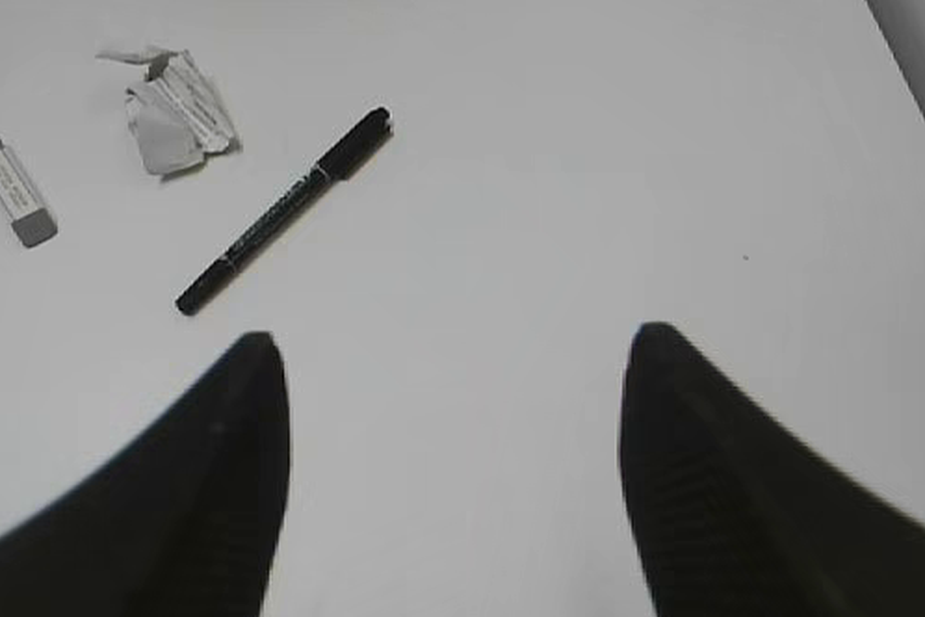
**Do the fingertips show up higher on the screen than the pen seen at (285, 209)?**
no

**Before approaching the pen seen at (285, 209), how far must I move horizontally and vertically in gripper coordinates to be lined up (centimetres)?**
left: 7.4, down: 9.7

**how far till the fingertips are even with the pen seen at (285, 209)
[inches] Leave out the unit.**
10.9

